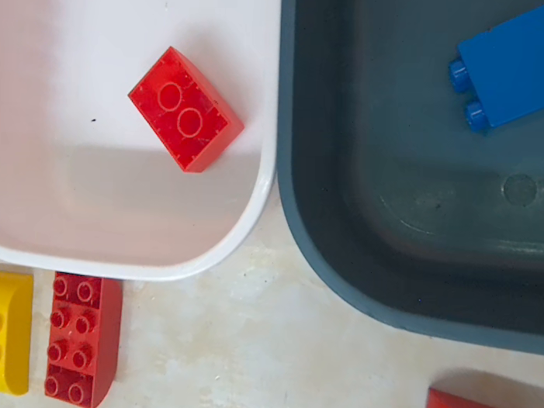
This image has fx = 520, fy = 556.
Suppose something hits the blue lego at column 531, row 63 on the side next to the red lego at column 195, row 125. Does the blue lego at column 531, row 63 move left or right in the image? Return JSON.
=> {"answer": "right"}
To guard the blue lego at column 531, row 63 against a sideways collision with the red lego at column 195, row 125, on which side of the blue lego at column 531, row 63 should a bumper go, left or right? Return JSON.
=> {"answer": "left"}
